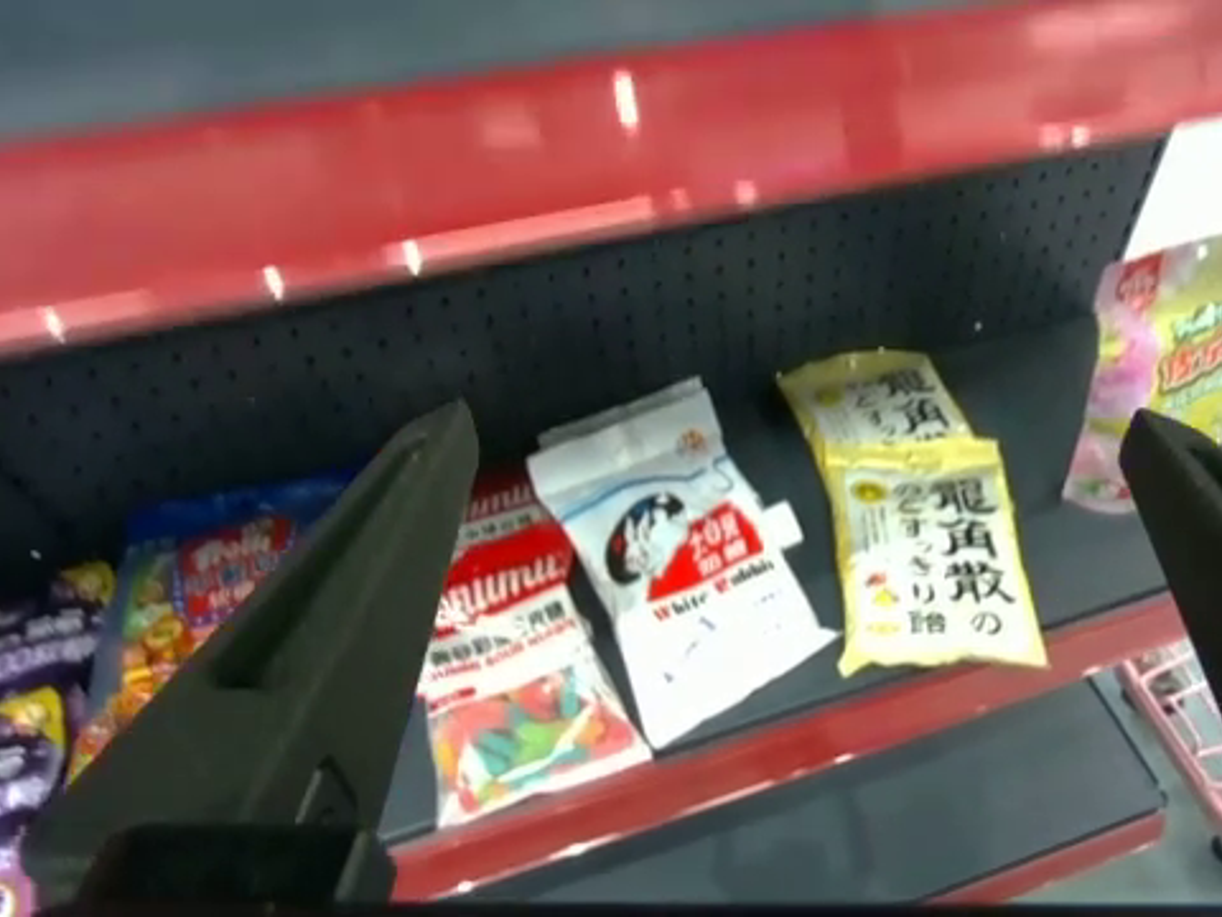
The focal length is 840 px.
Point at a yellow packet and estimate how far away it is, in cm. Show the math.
Pixel: (933, 551)
Edges: (839, 563), (1017, 551)
Apparent span = √((1017 - 839)² + (563 - 551)²) = 178 px
Real span ≈ 12.1 cm
Distance from the camera = focal length · real span / apparent span = 840 · 12.1 / 178 = 57.1 cm
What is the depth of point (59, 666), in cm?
52.6
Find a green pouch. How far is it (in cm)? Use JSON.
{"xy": [1202, 345], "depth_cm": 53.6}
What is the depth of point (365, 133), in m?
0.187
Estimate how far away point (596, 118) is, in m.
0.199
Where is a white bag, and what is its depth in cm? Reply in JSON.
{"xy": [681, 561], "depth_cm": 54.2}
